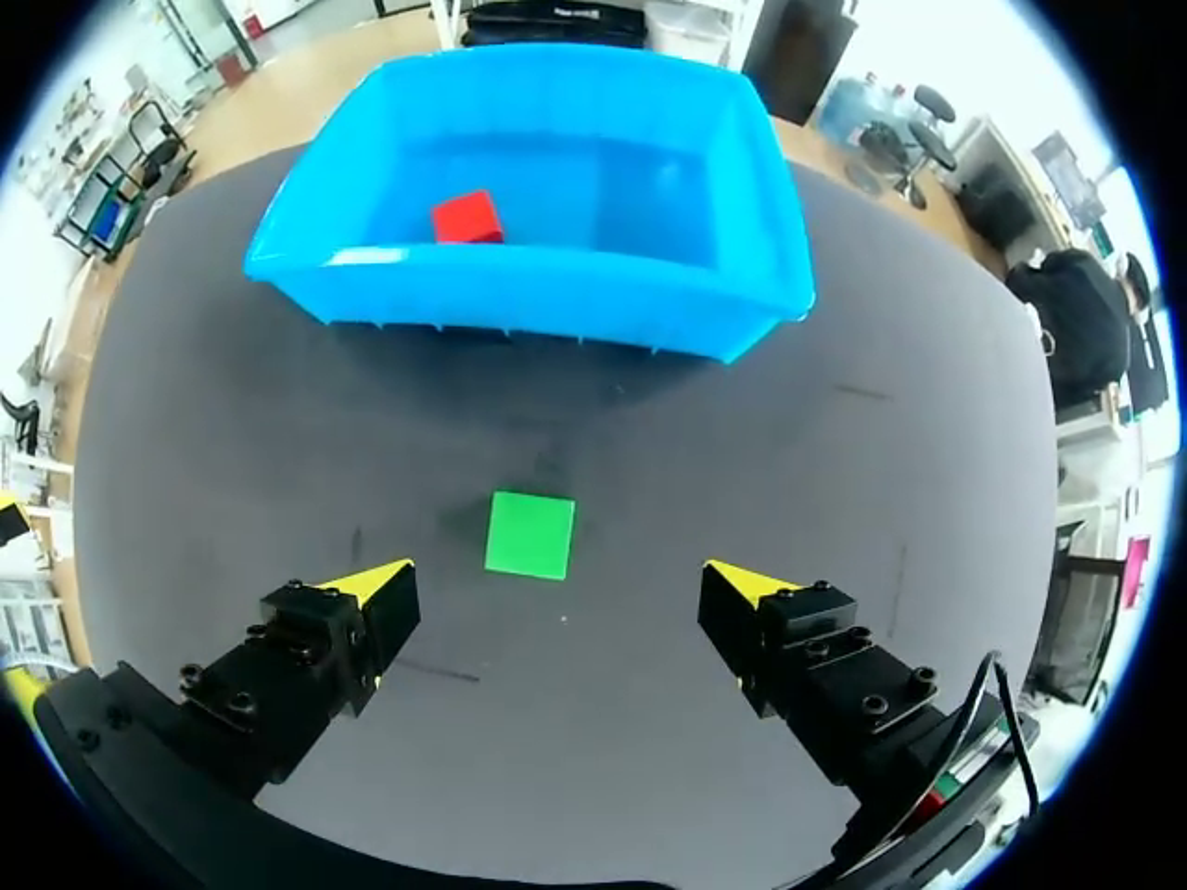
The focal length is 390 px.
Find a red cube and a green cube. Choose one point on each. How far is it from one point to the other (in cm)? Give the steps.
Red cube: at (468, 216), depth ≈ 15.8 cm
Green cube: at (527, 534), depth ≈ 13.9 cm
Gap in the image plane ≈ 14.1 cm
Depth gap = 15.8 - 13.9 = 1.9 cm
Straight-line distance = √(gap in the image plane² + depth gap²) = √(14.1² + 1.9²) = 14.2 cm
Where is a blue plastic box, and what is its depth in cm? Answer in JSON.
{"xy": [538, 297], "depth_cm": 14.0}
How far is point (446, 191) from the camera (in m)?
0.194
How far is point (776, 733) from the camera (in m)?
0.143
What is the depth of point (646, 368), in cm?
17.8
